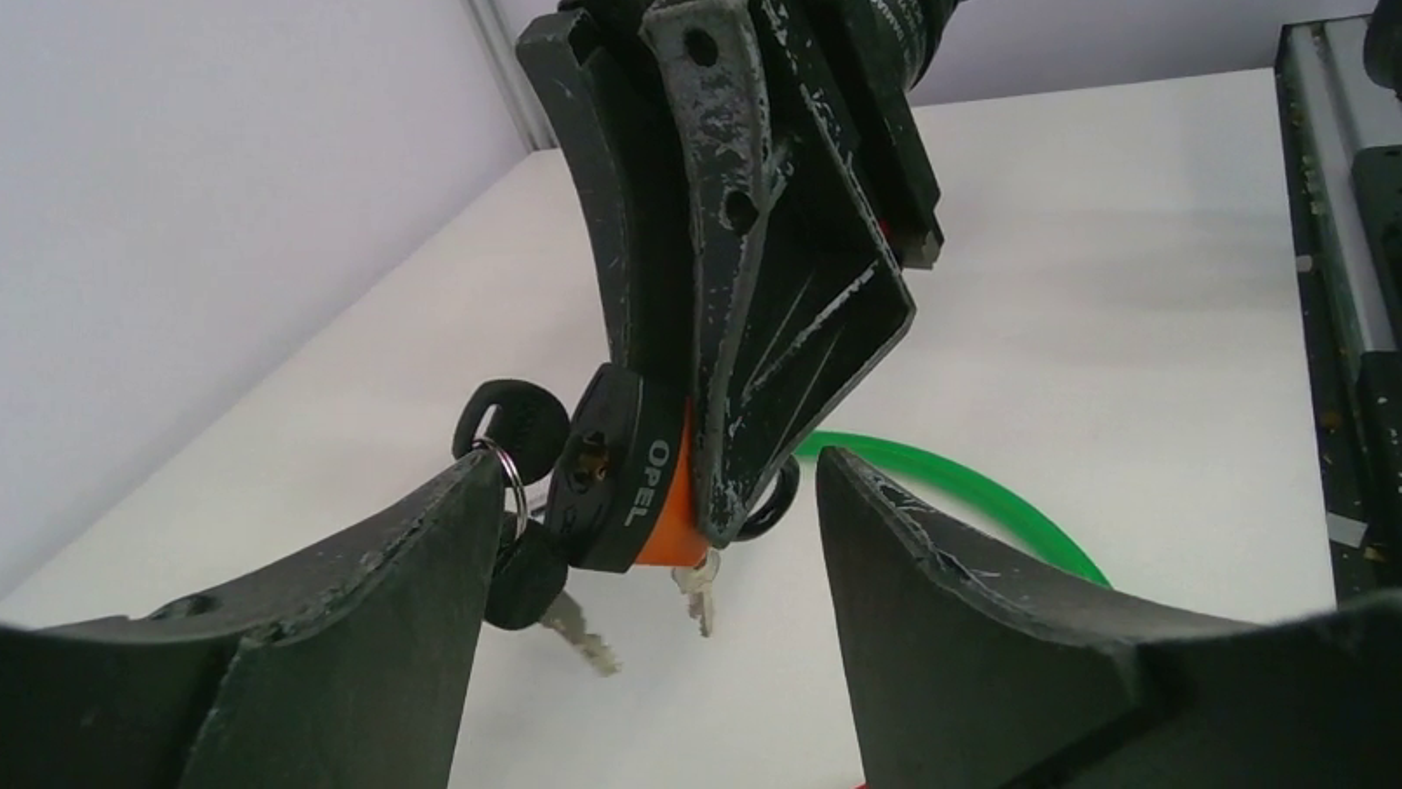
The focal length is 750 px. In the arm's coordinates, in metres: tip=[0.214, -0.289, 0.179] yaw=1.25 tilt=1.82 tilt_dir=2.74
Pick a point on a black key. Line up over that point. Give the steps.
Black key: at (526, 580)
Where the gripper would land: below the picture
Offset right in the picture ≈ -0.031 m
Offset up in the picture ≈ -0.015 m, after correcting for the viewing angle (in raw pixels, the point is above the landing spot)
Picture right, in the arm's axes = (cos(yaw), sin(yaw)) = (cos(1.25), sin(1.25)) = (0.315, 0.949)
Picture up, in the arm's axes = (-sin(yaw), cos(yaw)) = (-0.949, 0.315)
Move = offset right · picture right + offset up · picture up = -0.031 · (0.315, 0.949) + (-0.015) · (-0.949, 0.315) = (0.004, -0.034) m
Target = tip + move = (0.214, -0.289) + (0.004, -0.034) = (0.218, -0.323) m
Distance to move = √(0.004² + (-0.034)²) = 0.034 m
Lined up already (within 0.02 m)? 0.034 ≥ 0.02, so no
